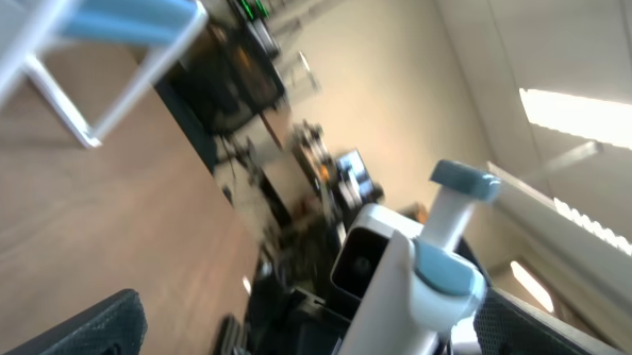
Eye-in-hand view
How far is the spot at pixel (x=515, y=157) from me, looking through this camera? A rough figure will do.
3.9 meters
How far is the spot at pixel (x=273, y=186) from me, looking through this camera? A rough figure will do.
3.5 meters
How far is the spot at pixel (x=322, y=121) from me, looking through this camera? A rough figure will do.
4.0 meters
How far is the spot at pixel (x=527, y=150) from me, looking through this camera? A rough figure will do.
3.7 meters
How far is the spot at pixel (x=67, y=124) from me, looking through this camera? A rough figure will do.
0.5 meters
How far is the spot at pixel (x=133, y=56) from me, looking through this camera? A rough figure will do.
0.9 meters
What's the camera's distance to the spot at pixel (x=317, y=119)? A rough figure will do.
4.0 meters
